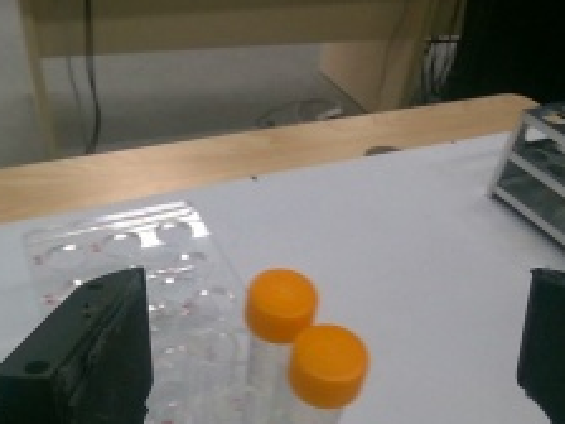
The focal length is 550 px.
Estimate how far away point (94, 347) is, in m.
0.074
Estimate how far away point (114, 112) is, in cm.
186.7
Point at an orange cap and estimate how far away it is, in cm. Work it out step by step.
Position in the image: (329, 354)
Edges: (327, 326), (327, 407)
Span in the image = 407 − 326 = 81 px
Physical span ≈ 2.2 cm
Depth = focal length × physical span ÷ span in the image = 550 × 2.2 ÷ 81 = 14.9 cm
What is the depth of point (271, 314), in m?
0.154
